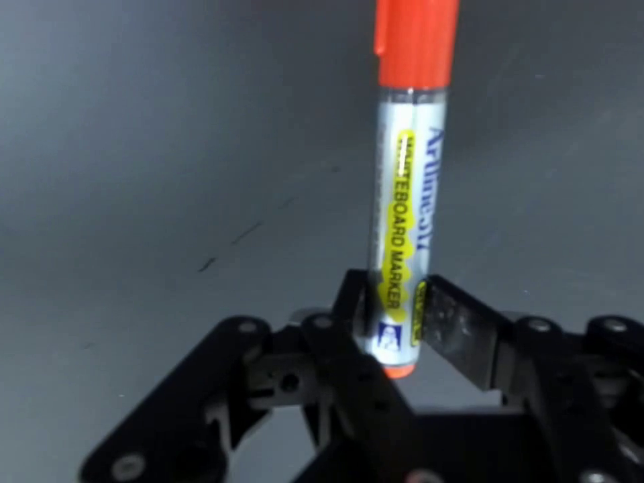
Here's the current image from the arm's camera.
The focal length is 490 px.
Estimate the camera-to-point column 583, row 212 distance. 29.5 centimeters
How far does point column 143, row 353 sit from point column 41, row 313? 7.0 centimeters
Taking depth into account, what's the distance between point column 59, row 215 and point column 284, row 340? 17.9 centimeters
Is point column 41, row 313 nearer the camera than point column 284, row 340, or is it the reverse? point column 284, row 340
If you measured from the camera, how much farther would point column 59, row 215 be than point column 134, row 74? 4.2 centimeters
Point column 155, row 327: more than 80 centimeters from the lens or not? no
